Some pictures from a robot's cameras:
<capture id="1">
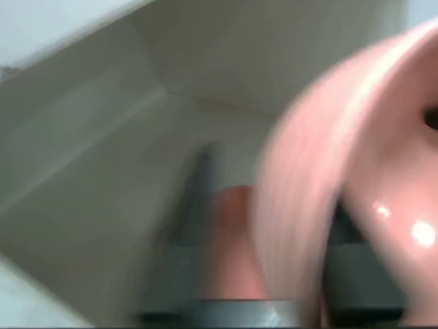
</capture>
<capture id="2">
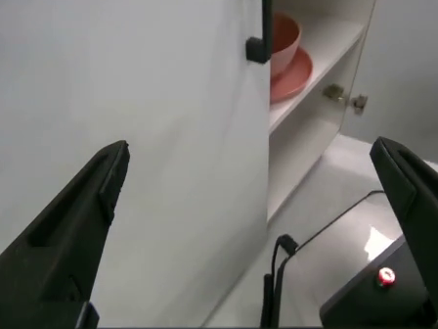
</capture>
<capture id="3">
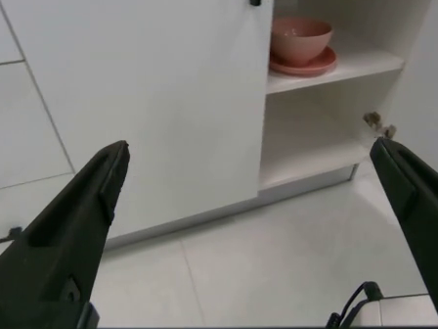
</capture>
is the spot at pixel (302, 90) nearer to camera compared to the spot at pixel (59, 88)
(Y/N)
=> N
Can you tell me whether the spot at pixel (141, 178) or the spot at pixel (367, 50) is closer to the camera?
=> It looks like the spot at pixel (141, 178) is nearer.
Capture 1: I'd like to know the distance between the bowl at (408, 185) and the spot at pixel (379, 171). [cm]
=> roughly 1.6 centimeters
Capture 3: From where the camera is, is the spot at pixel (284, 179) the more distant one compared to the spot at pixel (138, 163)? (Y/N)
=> Y
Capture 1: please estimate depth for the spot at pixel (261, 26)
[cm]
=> 42.6 centimeters, roughly.
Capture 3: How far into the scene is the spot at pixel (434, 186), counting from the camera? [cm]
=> Its depth is about 9.8 centimeters.
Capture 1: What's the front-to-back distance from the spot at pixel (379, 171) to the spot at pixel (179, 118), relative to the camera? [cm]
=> The spot at pixel (179, 118) sits 48.0 centimeters further back.
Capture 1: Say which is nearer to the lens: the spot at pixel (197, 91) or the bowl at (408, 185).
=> Should be the bowl at (408, 185).
